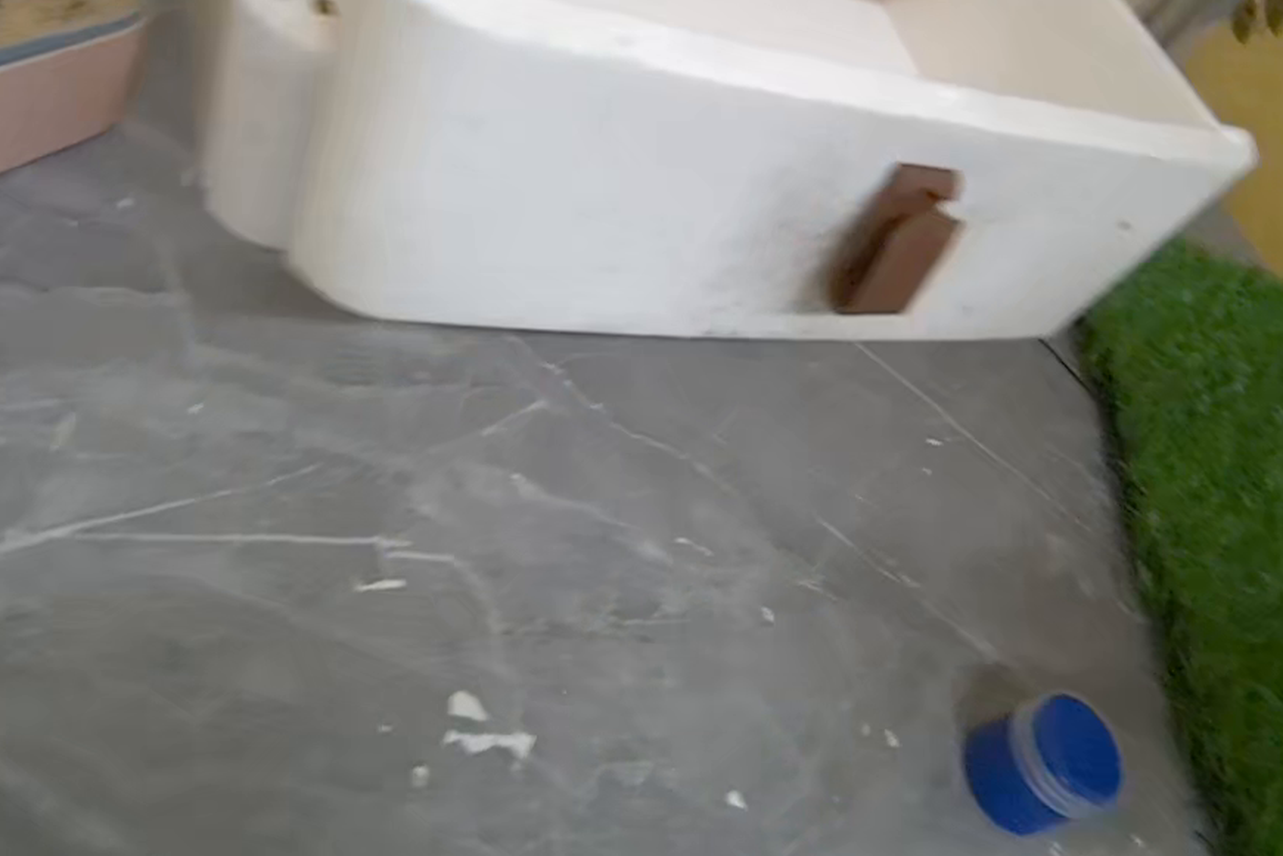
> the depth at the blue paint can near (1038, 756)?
0.296 m
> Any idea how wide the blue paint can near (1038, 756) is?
0.045 m
